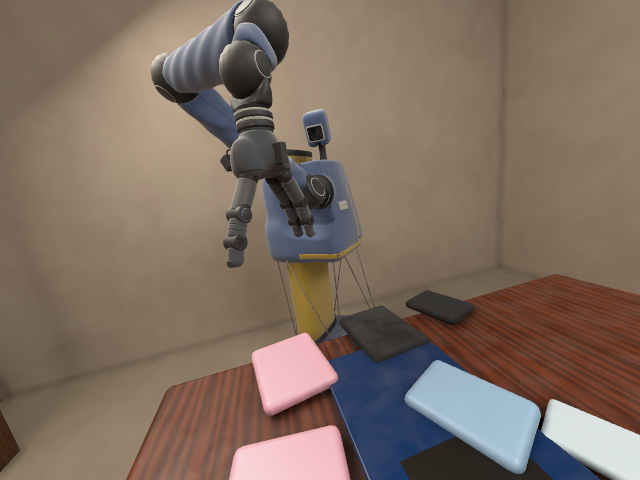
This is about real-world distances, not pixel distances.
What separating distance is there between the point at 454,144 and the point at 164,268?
262.5 cm

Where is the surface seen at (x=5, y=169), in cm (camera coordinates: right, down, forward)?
(-185.4, -41.6, 141.7)

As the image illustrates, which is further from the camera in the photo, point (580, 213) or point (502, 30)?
point (502, 30)

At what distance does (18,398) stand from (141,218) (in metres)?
1.410

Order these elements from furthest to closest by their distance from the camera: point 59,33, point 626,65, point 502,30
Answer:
point 502,30
point 626,65
point 59,33

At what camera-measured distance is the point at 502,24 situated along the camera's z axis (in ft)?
6.961

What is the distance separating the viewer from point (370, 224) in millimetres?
2106

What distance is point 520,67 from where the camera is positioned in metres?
2.064

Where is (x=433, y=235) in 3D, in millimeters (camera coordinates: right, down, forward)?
(1087, -43, 2302)

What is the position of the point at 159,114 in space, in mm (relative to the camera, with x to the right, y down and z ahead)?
(-1049, -820, 1571)

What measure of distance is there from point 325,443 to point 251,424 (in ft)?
0.429

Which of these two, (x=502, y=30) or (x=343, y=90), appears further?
(x=502, y=30)

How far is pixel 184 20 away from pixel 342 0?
1103mm

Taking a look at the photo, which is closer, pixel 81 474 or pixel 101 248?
pixel 81 474

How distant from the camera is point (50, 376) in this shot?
65.15 inches

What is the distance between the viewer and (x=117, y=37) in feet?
4.763

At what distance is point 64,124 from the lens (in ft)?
4.770

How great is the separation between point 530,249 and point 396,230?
4.230ft

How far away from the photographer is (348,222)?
1.185 m

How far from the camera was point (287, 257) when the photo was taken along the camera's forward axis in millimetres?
1201

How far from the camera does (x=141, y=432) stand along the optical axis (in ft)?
3.977

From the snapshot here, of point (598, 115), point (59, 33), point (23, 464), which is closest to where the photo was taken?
point (23, 464)

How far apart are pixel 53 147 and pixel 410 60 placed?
2.567 m
